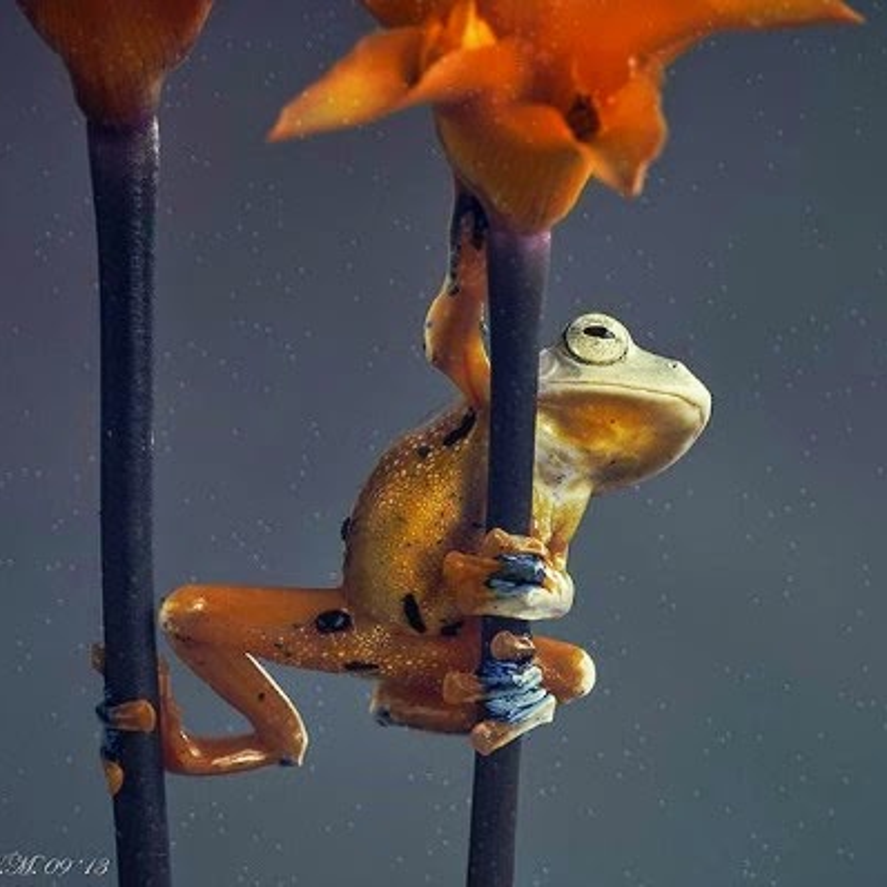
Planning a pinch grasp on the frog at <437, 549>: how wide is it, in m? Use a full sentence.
Measured across, the frog at <437, 549> comes to 0.030 m.

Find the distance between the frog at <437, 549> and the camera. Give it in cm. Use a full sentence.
Relative to the camera, the frog at <437, 549> sits at a depth of 33.6 cm.

